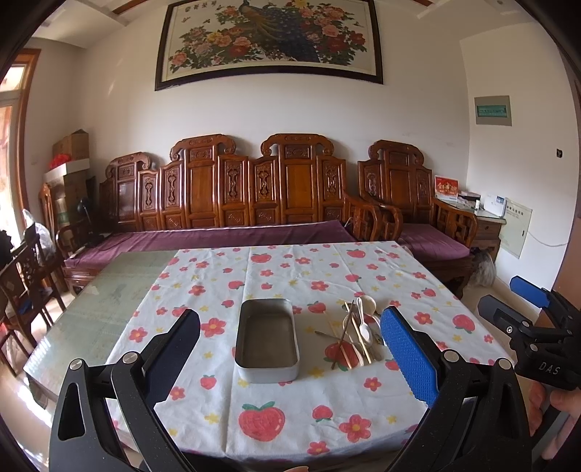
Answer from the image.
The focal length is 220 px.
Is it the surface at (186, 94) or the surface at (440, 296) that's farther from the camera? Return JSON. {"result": "surface at (186, 94)"}
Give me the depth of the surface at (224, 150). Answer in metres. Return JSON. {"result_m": 1.47}
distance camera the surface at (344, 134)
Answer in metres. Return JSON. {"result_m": 1.51}
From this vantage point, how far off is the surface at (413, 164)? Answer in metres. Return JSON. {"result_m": 1.55}
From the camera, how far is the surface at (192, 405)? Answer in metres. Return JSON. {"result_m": 0.31}
